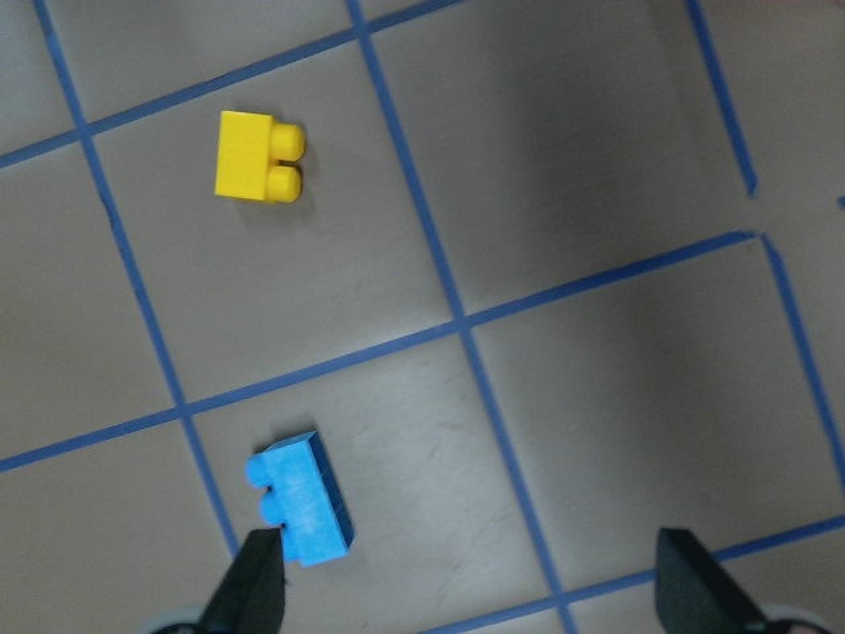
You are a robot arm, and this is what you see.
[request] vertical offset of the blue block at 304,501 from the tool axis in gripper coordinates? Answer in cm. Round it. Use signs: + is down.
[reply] 12
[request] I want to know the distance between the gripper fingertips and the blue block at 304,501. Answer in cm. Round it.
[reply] 33
